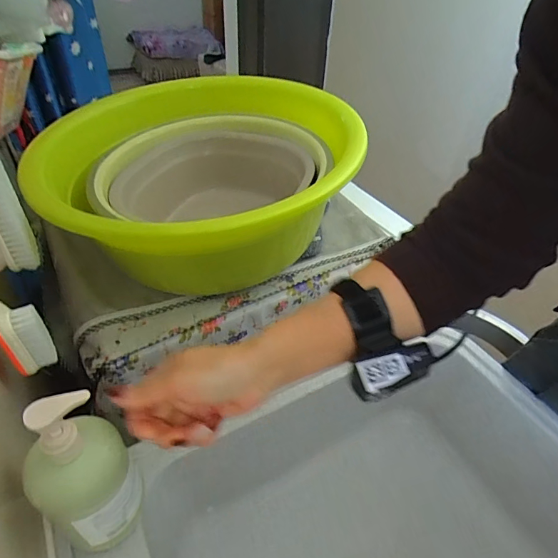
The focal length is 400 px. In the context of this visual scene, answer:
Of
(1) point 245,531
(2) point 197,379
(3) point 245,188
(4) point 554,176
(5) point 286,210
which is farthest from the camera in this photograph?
(3) point 245,188

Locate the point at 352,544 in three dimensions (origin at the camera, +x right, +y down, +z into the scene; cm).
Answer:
(10.2, 37.1, 55.6)

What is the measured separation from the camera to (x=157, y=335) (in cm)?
49.4

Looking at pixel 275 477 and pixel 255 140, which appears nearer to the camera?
pixel 275 477

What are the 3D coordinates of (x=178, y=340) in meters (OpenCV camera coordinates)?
(-0.124, 0.075, 0.490)

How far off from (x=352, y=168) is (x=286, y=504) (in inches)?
18.33

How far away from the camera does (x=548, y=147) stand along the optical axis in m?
0.234

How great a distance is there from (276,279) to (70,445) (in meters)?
0.340

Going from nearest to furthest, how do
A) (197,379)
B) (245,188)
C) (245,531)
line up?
(197,379) < (245,531) < (245,188)

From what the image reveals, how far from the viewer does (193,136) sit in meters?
0.651

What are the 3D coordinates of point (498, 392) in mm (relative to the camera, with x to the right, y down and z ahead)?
(291, 151, 529)

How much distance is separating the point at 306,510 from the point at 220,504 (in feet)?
0.421

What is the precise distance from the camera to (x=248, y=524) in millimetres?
537

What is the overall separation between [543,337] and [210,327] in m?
0.411

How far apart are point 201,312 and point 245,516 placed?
0.283 meters

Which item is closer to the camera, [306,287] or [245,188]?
[306,287]

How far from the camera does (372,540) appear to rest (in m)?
0.560

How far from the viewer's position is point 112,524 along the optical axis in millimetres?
344

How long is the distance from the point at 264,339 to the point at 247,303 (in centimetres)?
20.5

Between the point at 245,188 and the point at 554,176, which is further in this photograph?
the point at 245,188

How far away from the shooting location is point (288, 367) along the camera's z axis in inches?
13.12

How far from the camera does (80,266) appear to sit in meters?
0.562

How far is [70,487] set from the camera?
0.297 meters
